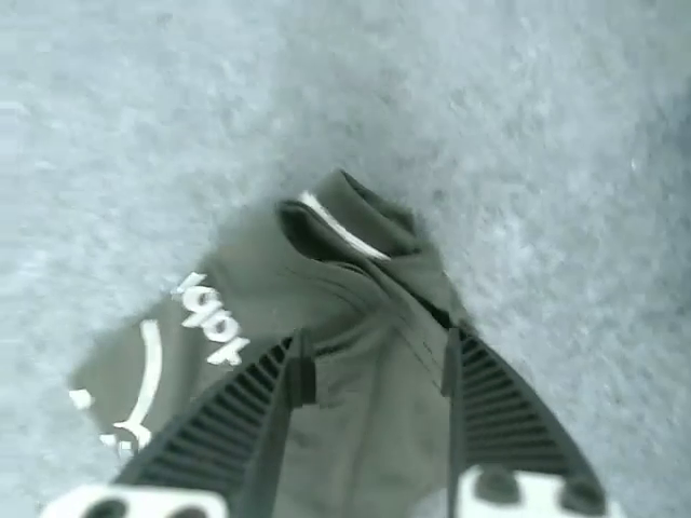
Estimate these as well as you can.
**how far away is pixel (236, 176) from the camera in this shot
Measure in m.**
0.257 m

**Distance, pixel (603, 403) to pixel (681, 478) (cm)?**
5.0 cm

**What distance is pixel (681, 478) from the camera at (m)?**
0.235 m

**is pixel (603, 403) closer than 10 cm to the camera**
no

